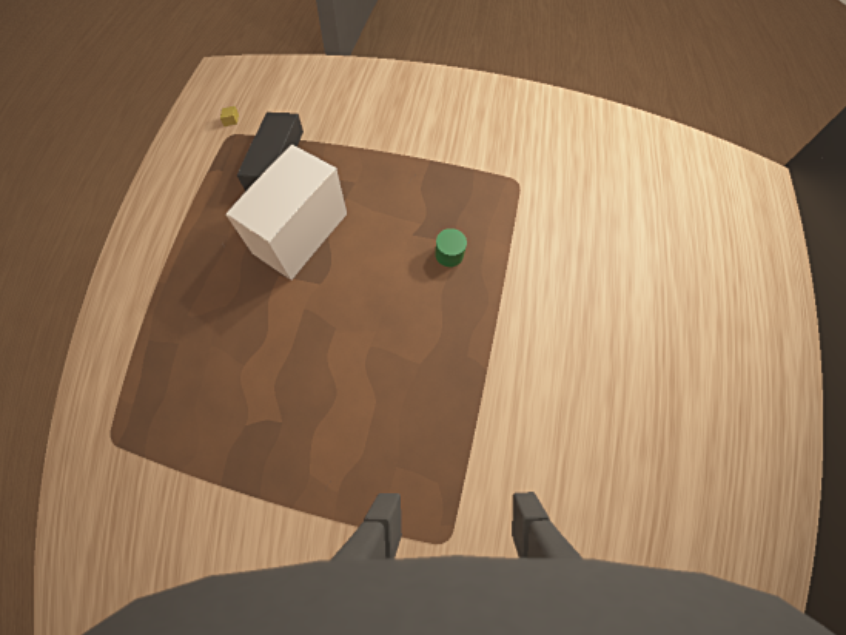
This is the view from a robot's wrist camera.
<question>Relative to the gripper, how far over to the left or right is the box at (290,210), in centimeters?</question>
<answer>14.9 centimeters to the left</answer>
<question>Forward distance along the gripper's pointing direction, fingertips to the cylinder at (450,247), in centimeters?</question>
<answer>30.2 centimeters</answer>
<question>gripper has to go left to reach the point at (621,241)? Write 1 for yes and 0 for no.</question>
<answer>0</answer>
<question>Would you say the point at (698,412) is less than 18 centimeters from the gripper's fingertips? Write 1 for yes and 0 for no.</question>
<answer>0</answer>
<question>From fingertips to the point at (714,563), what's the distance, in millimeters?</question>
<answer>435 millimeters</answer>
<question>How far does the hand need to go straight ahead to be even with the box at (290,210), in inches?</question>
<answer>9.3 inches</answer>
